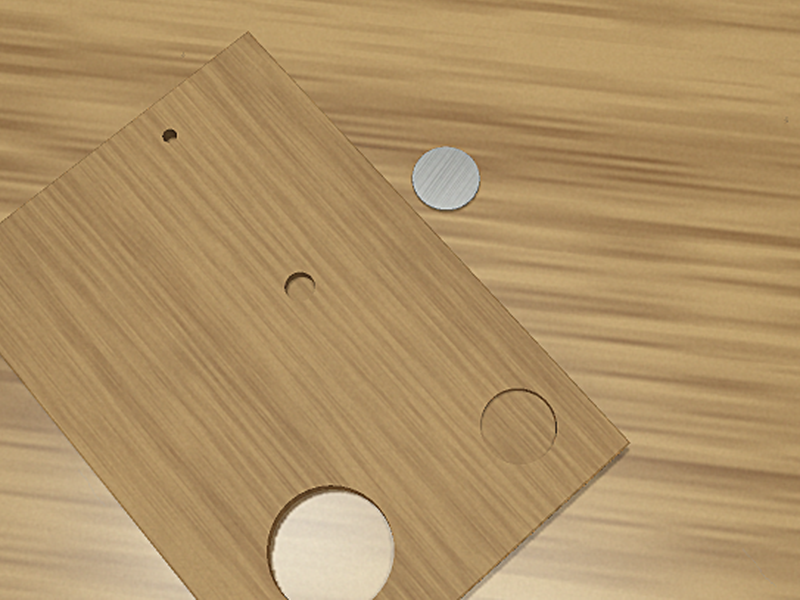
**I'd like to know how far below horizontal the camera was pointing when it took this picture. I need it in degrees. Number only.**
75

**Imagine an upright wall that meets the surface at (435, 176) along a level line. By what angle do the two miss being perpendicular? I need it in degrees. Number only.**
0

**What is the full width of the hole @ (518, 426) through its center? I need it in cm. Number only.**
2

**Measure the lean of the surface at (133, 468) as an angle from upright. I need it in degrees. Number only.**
90

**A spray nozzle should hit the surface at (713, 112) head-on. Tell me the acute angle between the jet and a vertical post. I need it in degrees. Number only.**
0

